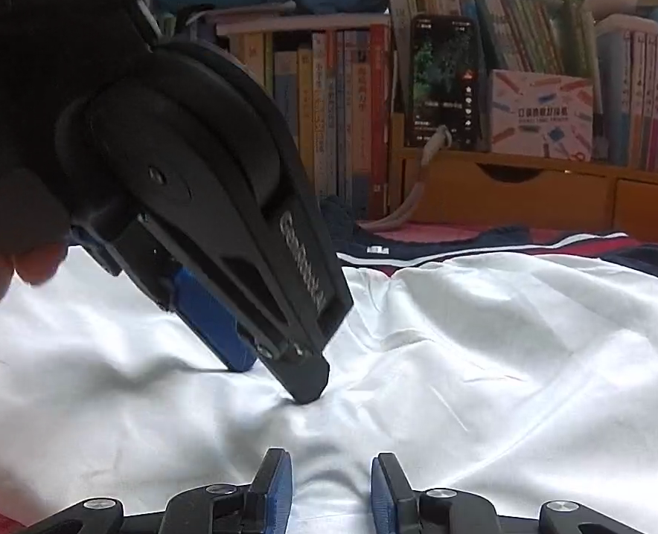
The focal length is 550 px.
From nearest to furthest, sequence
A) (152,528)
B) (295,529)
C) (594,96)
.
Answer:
(152,528)
(295,529)
(594,96)

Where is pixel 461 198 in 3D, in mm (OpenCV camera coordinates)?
(141, -76, 585)

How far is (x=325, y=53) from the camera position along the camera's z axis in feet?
2.012

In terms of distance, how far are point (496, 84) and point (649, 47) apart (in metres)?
0.202

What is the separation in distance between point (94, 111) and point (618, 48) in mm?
640

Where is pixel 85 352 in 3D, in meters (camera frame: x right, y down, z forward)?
(-0.087, 0.029, 0.185)

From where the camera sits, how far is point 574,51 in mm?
599

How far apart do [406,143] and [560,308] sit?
0.412 m

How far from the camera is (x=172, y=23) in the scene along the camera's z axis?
1.970 ft

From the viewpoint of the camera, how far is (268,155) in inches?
3.94

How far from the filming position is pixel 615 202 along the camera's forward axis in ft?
1.841

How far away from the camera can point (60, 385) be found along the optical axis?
167mm

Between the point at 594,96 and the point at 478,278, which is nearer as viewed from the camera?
the point at 478,278

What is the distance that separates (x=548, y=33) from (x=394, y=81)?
20.9 cm

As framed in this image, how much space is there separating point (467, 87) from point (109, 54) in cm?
57.3

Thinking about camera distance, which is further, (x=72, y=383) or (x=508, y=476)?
(x=72, y=383)

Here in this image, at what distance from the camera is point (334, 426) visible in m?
0.157

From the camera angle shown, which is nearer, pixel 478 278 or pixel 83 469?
pixel 83 469

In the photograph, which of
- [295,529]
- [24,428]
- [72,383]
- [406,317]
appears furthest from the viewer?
[406,317]

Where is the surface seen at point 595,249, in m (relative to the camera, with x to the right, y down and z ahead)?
(0.159, -0.014, 0.308)

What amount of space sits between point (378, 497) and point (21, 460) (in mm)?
104

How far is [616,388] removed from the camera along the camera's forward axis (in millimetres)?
168

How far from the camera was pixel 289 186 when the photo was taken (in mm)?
106
